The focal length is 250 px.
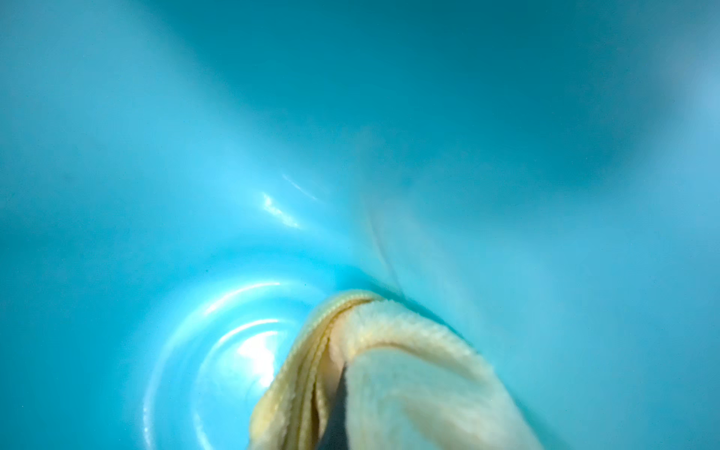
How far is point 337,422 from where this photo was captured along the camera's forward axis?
0.216 ft

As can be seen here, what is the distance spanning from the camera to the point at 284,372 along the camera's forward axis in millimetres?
84

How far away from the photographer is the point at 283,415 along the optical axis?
0.080m

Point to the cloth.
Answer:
(409, 381)
